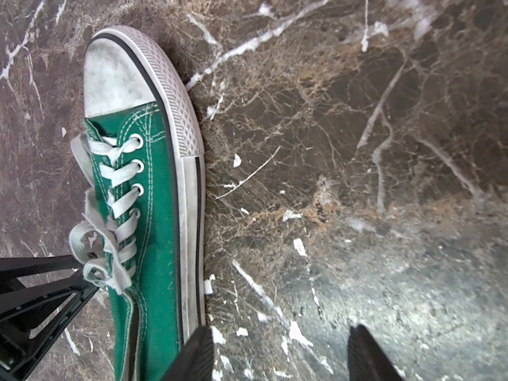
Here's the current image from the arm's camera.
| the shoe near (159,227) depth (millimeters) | 212 |
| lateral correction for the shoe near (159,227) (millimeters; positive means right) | -83 |
